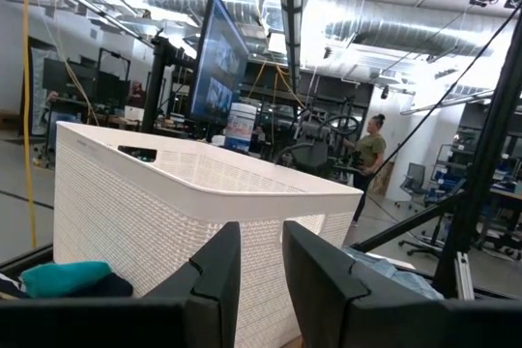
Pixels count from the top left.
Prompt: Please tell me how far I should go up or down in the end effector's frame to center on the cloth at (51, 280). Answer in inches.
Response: It's 4.0 inches down in the gripper's frame.

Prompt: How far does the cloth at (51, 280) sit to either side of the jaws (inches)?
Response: Just about 5.8 inches to the left.

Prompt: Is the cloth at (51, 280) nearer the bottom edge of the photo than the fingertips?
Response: Yes.

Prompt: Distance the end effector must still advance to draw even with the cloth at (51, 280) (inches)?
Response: Close to 4.0 inches.

